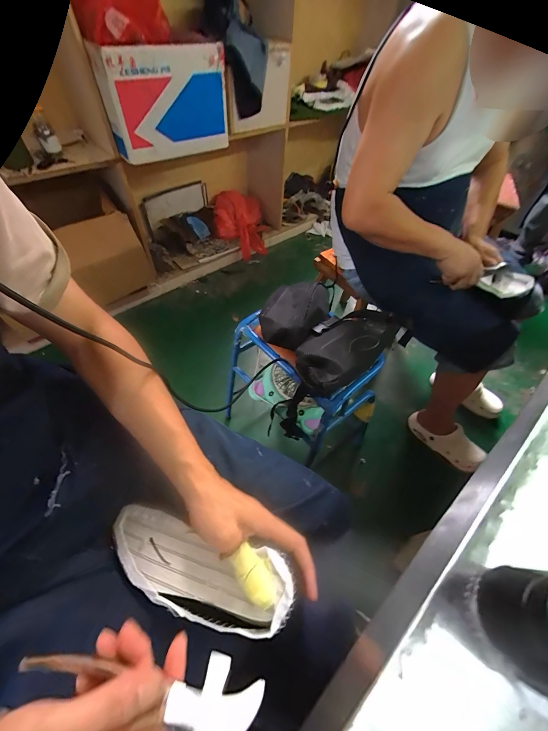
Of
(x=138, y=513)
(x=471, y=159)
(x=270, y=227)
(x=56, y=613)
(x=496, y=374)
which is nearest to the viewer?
(x=56, y=613)

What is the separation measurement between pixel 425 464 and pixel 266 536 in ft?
3.402

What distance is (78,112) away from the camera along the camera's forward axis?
1.121 m

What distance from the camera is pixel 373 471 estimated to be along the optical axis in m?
1.221

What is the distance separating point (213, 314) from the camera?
1567 millimetres

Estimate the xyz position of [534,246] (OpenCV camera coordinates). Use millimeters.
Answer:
(1900, -870, 2108)

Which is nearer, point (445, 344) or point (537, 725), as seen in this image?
point (537, 725)

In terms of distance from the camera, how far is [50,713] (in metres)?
0.189

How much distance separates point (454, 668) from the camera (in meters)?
0.221

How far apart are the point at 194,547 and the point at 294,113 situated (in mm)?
2400

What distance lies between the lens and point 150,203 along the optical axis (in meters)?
1.632

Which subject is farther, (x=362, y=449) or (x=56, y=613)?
(x=362, y=449)

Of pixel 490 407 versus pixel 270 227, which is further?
pixel 270 227

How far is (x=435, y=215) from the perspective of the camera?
78.4cm

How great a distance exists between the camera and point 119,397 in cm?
35.6

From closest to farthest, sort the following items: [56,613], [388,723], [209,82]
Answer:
[388,723] < [56,613] < [209,82]

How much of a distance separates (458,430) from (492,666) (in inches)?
37.85

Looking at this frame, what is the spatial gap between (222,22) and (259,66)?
0.668 feet

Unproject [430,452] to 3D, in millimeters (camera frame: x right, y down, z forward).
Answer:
(610, 338, 1123)

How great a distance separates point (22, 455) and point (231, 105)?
5.226ft

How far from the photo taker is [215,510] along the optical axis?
30.5 centimetres

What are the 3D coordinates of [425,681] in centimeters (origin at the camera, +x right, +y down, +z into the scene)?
(11.3, 23.6, 21.6)

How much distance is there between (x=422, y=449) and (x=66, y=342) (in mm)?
1206
